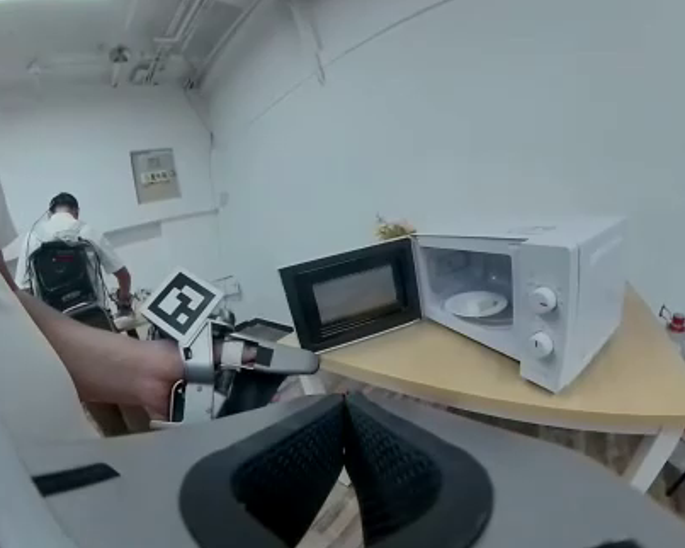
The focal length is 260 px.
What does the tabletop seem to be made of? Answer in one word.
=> Wood
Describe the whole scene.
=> A white microwave stands with its door open on a table against a pale wall, with the dark tips of a gripper in the foreground. On the left, an arm wearing a wrist device with a black-and-white square marker reaches into view. Further back, a person in a white shirt with a black backpack faces away from the camera.
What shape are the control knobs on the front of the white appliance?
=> Round
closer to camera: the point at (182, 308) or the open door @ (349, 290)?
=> the point at (182, 308)
